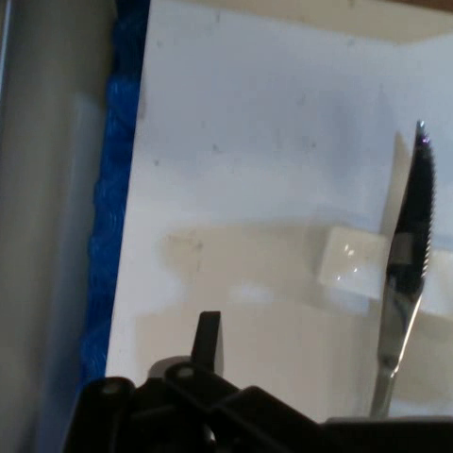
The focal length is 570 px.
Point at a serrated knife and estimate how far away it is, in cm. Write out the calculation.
Position in the image: (409, 255)
Opposite edges: (386, 268), (425, 273)
Apparent size = √((425 − 386)² + (273 − 268)²) = 39 px
Actual size ≈ 1.8 cm
Depth = focal length × actual size / apparent size = 570 × 1.8 / 39 = 26.3 cm
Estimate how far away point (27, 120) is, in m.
0.433
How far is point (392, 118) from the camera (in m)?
0.283
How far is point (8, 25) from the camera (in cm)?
38.2
